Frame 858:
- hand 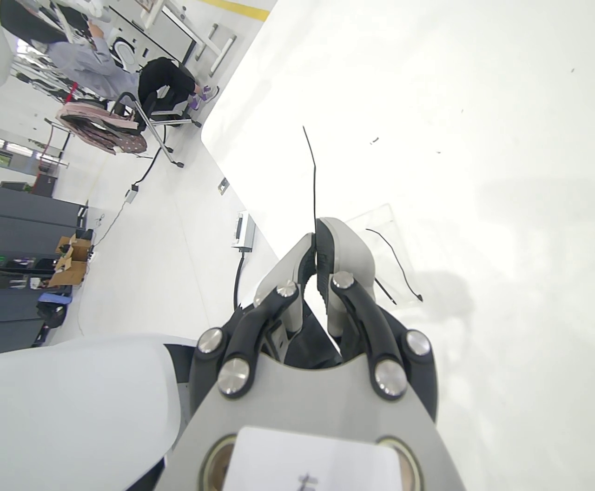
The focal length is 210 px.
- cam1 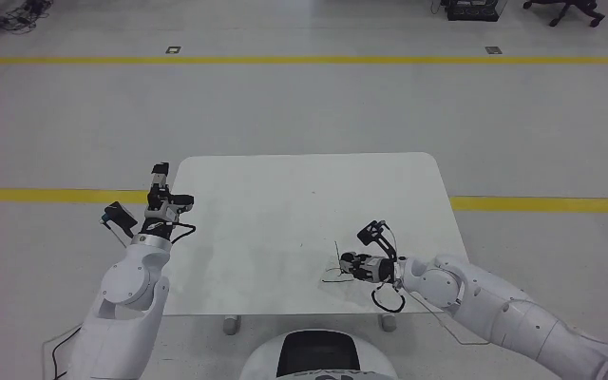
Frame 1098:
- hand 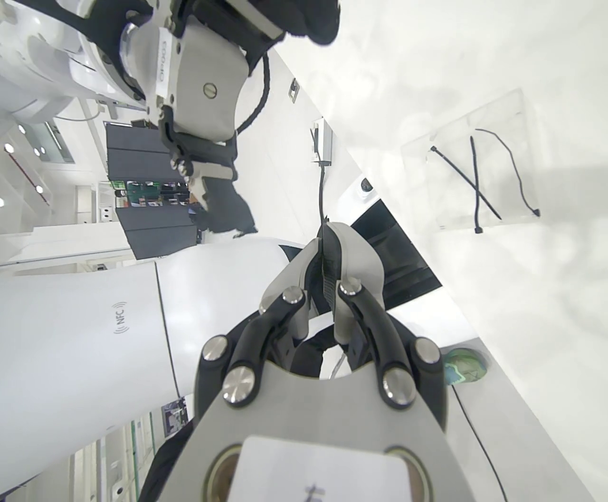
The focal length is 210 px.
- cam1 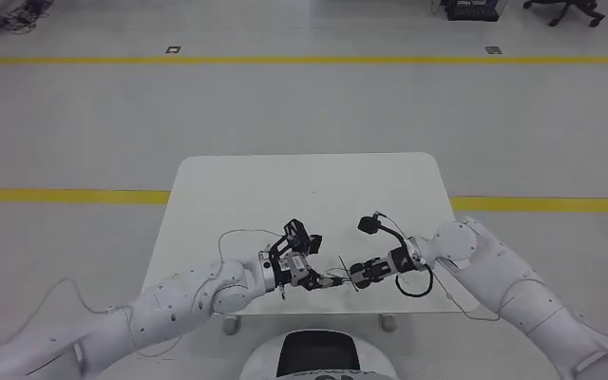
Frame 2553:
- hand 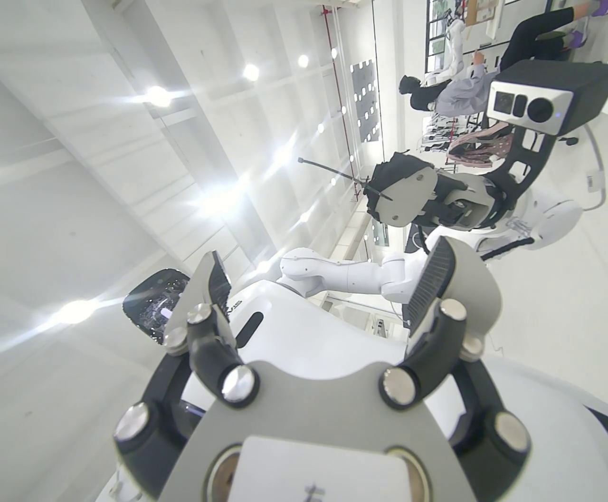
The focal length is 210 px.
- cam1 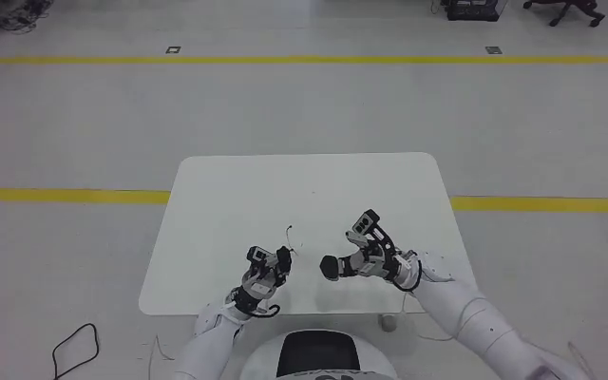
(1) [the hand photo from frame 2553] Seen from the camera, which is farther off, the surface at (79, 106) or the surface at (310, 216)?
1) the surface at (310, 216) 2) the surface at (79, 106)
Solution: 1
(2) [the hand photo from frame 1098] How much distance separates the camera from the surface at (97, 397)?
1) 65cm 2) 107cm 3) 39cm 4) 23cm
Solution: 4
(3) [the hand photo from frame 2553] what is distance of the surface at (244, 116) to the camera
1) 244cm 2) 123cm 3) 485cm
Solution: 3
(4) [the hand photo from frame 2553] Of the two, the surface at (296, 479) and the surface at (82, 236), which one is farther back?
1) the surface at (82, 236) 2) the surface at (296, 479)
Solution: 1
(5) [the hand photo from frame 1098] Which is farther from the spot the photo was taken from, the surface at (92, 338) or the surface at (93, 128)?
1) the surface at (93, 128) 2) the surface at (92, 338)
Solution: 1
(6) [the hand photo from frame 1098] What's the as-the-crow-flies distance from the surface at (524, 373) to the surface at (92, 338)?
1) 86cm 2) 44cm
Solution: 2
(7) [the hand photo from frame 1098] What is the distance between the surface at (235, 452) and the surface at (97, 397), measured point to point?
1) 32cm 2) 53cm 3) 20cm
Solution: 1
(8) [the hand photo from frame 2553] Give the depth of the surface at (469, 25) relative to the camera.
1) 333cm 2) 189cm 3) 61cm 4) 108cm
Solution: 2
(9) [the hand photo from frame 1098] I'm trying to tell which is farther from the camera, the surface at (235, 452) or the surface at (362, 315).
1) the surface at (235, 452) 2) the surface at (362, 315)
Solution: 2
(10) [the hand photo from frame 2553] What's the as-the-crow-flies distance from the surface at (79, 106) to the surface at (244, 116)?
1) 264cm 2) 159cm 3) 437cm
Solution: 1
